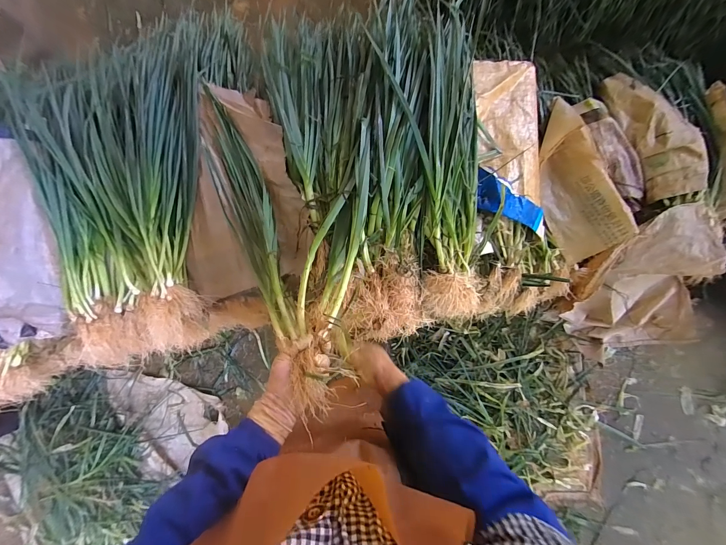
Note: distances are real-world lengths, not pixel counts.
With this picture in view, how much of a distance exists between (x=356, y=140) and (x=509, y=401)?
1133 mm

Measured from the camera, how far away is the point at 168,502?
0.34 m

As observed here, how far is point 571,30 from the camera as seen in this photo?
114.7 cm

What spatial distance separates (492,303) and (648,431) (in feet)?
3.93

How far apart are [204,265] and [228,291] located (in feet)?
0.31

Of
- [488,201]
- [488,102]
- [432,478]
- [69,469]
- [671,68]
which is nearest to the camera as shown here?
[432,478]

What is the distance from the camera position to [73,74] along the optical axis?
824 millimetres

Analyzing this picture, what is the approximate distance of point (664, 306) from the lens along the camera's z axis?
1310mm

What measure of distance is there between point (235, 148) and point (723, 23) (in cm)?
161.2

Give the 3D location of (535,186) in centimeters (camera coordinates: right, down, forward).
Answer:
(44.5, -22.2, 80.4)

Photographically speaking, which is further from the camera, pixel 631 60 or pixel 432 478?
pixel 631 60

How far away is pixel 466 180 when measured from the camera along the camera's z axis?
715 mm

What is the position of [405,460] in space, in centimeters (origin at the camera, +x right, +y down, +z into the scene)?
(6.1, 26.9, 44.9)

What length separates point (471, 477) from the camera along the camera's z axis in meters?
0.39

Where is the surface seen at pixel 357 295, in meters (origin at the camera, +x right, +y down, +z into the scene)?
(-0.013, 0.050, 0.678)

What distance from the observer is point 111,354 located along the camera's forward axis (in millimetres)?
816

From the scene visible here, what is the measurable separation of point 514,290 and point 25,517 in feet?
7.20

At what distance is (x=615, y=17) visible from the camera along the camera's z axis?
1.09 metres

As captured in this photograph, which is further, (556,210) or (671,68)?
(671,68)

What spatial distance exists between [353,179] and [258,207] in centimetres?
22.4

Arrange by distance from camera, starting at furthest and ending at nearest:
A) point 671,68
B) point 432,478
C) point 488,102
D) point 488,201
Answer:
point 671,68
point 488,102
point 488,201
point 432,478

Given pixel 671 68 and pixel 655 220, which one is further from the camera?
pixel 671 68

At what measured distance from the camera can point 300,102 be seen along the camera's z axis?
30.16 inches
